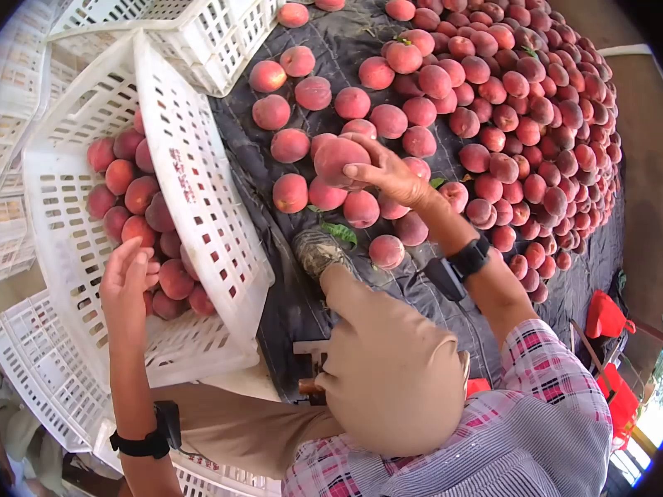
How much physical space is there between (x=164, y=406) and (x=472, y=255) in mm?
453

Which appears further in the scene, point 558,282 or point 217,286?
point 558,282

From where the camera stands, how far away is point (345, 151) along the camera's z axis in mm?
303

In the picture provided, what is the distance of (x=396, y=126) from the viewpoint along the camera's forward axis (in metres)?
0.48

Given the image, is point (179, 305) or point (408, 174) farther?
point (179, 305)

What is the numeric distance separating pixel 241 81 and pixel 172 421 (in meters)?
0.66

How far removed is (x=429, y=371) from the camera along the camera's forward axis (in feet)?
0.47

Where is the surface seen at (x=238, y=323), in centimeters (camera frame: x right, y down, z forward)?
(-11.0, 8.9, 27.8)

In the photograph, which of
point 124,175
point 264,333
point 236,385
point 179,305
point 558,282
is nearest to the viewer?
point 124,175

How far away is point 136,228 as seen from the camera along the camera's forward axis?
372 mm

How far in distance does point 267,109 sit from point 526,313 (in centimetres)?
57.6

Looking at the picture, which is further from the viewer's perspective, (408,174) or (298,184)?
(298,184)

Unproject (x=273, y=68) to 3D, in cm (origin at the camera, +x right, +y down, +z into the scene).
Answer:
(-11.8, -38.7, 43.5)

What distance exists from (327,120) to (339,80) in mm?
111

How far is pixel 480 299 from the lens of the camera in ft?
1.04

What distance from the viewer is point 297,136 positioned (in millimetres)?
475

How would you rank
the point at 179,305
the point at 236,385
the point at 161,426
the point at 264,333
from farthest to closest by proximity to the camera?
the point at 236,385
the point at 264,333
the point at 179,305
the point at 161,426

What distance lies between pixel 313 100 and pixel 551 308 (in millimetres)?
1130

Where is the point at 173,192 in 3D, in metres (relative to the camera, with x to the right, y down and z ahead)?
(-0.175, -0.064, 0.239)

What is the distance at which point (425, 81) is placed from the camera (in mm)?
434

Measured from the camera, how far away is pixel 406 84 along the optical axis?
480 mm

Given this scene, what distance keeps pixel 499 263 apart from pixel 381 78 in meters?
0.45

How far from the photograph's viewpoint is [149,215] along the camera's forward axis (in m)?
0.38
